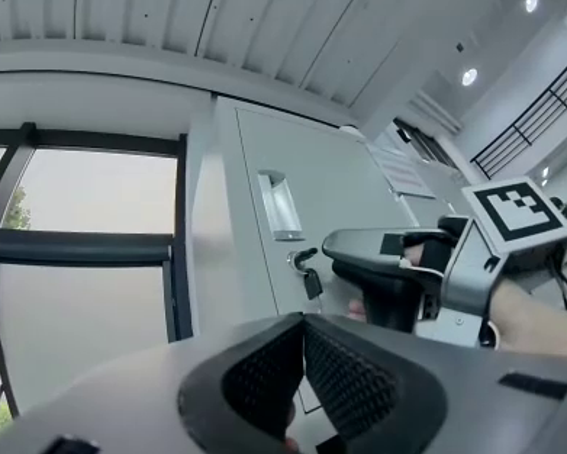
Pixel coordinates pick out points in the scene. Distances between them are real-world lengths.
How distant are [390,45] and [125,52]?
1.697 metres

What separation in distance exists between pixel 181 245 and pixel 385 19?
1.803 metres

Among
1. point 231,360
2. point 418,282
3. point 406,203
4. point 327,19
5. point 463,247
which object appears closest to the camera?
point 231,360

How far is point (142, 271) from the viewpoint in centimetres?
85.1

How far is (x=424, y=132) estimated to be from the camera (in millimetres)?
4838

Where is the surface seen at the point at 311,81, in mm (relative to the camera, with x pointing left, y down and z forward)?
(-187, -1042, 1363)

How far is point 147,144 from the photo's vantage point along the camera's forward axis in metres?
1.125

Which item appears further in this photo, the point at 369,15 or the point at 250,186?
the point at 369,15

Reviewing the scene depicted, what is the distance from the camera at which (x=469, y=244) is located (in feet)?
0.362

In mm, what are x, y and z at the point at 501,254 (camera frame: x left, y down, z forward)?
(-126, 20, 94)

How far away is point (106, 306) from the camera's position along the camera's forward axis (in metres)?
0.736

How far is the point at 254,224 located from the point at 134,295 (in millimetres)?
847

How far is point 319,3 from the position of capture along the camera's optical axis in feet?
2.900

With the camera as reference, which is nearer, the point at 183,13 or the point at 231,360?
the point at 231,360

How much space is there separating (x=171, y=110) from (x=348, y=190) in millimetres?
1159

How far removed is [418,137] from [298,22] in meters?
4.952

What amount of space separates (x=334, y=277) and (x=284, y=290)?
0.221 feet

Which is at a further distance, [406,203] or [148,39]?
[148,39]

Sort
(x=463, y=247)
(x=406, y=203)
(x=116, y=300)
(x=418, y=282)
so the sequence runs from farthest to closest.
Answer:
1. (x=116, y=300)
2. (x=406, y=203)
3. (x=418, y=282)
4. (x=463, y=247)

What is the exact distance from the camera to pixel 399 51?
113.1cm

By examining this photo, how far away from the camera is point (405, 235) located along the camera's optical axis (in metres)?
0.150

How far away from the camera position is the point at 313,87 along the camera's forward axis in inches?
55.58

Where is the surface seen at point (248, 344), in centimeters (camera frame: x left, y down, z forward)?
(1.4, 4.7, 8.3)
